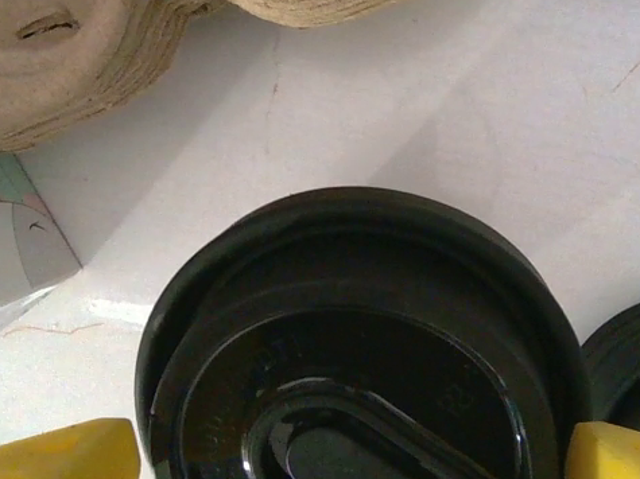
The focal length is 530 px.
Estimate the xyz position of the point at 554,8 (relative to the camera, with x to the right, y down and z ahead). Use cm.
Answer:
(8.1, -8.0, 18.1)

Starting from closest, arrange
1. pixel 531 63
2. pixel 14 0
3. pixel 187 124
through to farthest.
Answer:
1. pixel 14 0
2. pixel 531 63
3. pixel 187 124

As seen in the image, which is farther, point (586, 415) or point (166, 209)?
point (166, 209)

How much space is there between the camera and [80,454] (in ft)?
0.256

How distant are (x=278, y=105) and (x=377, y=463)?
0.479 feet

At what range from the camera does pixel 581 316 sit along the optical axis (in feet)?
0.652

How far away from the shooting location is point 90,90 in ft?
0.451

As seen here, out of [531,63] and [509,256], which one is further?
[531,63]

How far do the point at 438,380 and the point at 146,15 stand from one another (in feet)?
0.366

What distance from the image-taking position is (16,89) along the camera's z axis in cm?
12.8

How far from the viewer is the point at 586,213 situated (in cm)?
19.2

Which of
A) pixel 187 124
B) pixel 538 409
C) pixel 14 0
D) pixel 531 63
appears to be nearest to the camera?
pixel 538 409

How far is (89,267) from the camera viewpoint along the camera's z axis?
225 millimetres

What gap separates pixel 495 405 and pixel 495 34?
0.479 ft

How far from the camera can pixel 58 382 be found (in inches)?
9.37

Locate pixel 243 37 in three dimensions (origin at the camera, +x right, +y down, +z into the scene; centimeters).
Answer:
(-2.8, -7.5, 19.9)

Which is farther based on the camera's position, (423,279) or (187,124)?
(187,124)

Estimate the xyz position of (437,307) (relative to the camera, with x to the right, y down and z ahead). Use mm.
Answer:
(18, 11, 81)

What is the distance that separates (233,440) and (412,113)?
13.9 cm

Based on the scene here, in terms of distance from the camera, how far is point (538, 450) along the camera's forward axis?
8.4 cm

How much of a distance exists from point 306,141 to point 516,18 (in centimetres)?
8.6

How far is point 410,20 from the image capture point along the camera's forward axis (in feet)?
0.620

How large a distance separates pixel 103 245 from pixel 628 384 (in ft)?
0.668
